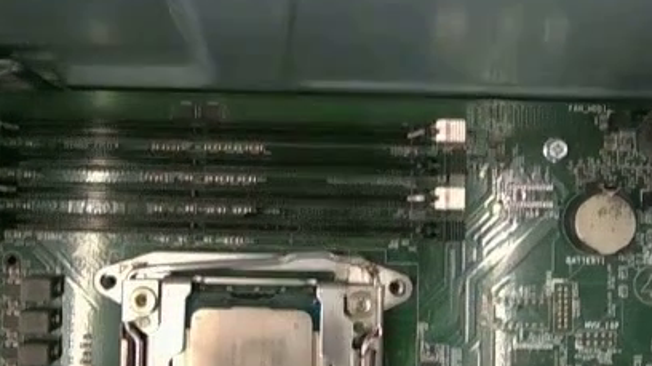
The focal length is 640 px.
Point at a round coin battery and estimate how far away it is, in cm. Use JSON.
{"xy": [600, 221], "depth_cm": 20.2}
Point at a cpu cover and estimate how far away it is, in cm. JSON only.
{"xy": [366, 334], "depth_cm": 20.1}
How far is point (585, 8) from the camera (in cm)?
12.9
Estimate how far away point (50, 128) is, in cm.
20.7
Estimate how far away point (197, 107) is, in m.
0.208
